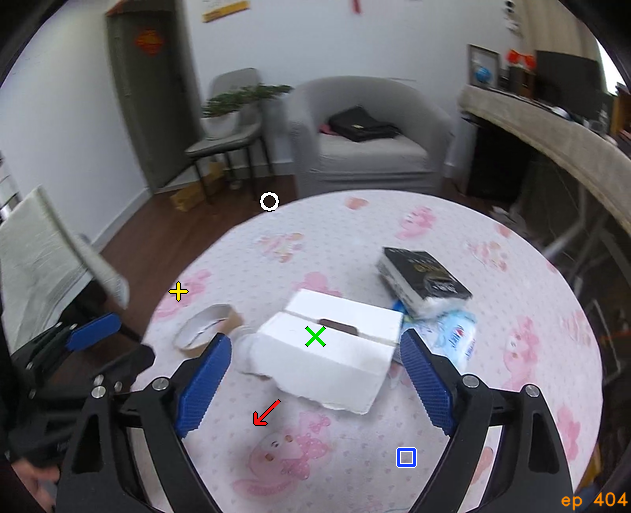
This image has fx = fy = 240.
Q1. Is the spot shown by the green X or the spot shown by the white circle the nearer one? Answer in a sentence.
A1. The spot shown by the green X is closer to the camera.

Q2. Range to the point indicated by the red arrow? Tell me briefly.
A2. About 14.0 cm from the camera.

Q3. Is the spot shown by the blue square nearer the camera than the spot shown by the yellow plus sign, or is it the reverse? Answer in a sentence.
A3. The spot shown by the blue square is closer to the camera.

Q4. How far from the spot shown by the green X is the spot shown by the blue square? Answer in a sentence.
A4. I get 10.4 cm.

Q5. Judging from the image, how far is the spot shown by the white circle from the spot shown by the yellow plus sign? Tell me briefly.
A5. Straight line: 123.0 cm.

